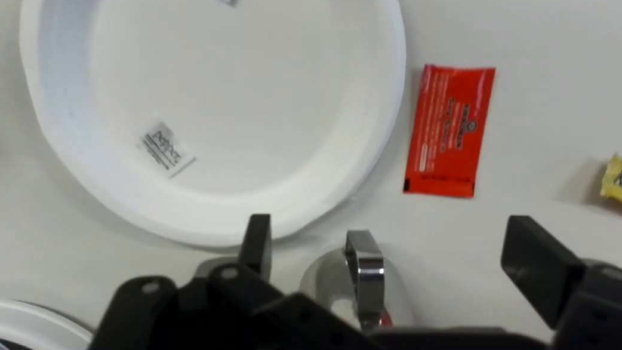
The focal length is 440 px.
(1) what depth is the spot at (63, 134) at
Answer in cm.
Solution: 26.7cm
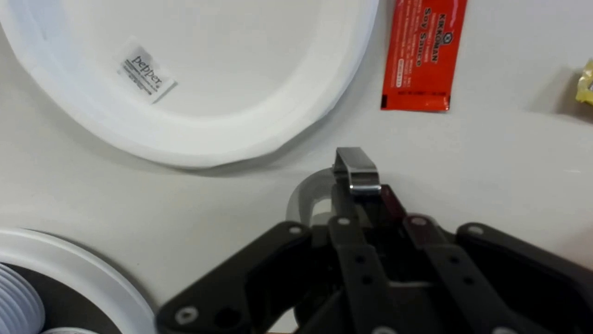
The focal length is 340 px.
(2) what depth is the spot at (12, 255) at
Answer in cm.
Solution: 24.5cm
